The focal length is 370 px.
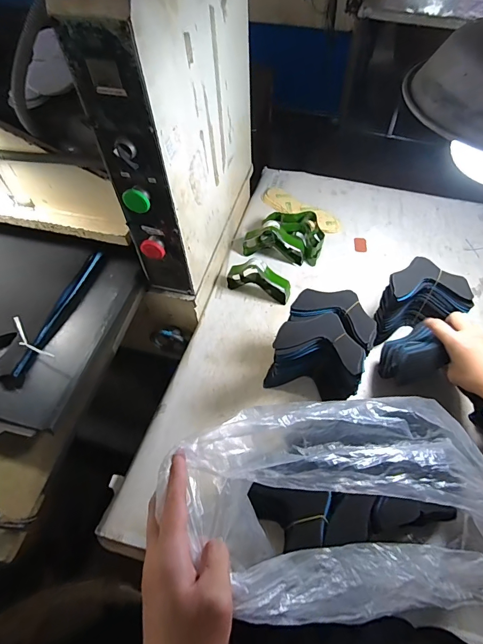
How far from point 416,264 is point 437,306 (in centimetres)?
9.5

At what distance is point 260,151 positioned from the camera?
192.5cm

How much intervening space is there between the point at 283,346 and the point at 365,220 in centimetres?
54.8

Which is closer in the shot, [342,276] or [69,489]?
[342,276]

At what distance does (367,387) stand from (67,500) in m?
1.039

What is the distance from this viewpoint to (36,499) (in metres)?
0.573

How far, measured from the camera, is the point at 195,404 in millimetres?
733

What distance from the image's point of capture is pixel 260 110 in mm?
1730

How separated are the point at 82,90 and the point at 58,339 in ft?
1.315

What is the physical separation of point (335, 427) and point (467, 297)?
41.9cm

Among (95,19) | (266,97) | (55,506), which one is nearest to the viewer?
(95,19)

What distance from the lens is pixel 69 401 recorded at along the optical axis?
0.606 metres

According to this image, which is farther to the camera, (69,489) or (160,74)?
(69,489)

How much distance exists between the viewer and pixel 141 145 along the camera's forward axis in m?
0.474

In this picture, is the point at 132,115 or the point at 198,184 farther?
the point at 198,184

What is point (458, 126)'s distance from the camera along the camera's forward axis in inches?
13.43

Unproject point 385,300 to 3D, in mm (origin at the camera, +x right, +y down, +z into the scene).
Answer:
(280, -45, 703)

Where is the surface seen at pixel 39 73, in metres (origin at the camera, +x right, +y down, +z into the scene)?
(-0.345, -0.428, 0.606)

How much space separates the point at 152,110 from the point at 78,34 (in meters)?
0.101

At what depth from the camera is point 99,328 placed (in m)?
0.667

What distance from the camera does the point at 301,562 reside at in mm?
387

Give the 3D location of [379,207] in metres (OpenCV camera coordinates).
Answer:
(0.396, -0.331, 1.010)

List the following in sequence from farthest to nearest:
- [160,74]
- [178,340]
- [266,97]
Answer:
[266,97] > [178,340] > [160,74]
